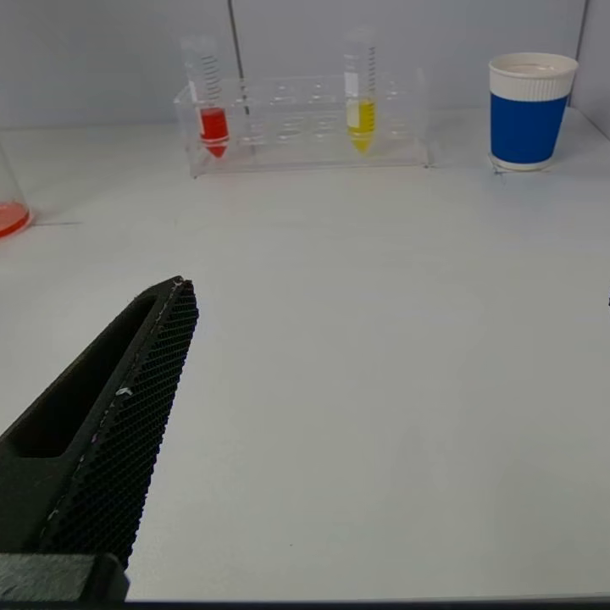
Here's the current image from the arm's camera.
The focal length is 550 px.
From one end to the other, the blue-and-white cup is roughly 110 mm.
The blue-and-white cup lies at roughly 463 mm from the camera.
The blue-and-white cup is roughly 63 mm across.
